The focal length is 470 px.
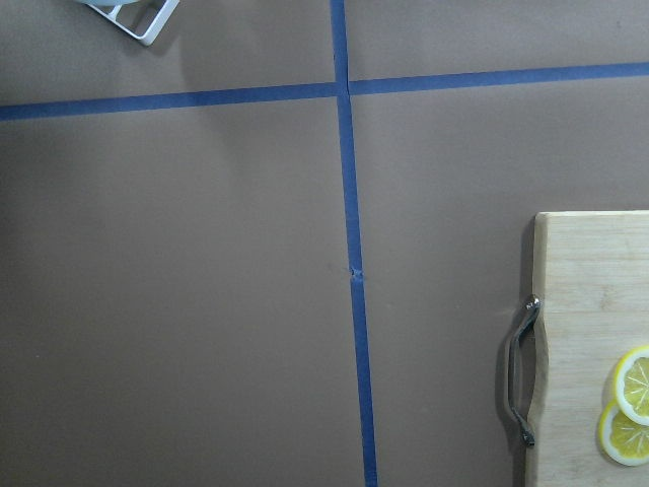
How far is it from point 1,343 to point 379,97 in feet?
1.073

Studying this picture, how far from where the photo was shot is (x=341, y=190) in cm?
34.4

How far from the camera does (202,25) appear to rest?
0.327 meters

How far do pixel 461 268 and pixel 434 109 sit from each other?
0.391 ft

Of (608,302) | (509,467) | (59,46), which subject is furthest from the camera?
(509,467)

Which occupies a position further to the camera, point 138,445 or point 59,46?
point 138,445

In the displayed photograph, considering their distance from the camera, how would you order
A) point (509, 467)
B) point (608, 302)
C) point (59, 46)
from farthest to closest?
point (509, 467), point (608, 302), point (59, 46)

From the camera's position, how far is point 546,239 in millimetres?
345

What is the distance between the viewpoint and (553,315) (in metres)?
0.349

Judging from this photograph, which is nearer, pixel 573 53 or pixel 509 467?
pixel 573 53

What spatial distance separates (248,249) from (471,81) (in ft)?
0.662

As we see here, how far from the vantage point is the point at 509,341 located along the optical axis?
363mm

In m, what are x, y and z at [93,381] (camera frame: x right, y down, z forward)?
(-0.171, 0.100, 0.349)

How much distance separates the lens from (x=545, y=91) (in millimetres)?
345

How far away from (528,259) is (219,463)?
282mm

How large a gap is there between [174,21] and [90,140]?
0.101 m

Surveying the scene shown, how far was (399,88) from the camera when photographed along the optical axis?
1.112 ft

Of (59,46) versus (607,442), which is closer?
(59,46)

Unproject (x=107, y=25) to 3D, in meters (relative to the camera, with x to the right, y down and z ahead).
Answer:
(-0.149, -0.152, 0.324)

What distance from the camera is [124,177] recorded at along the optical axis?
335mm

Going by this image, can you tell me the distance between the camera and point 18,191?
33.2cm

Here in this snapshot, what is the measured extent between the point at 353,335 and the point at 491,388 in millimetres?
116

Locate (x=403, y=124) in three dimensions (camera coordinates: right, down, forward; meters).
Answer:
(0.057, -0.088, 0.342)
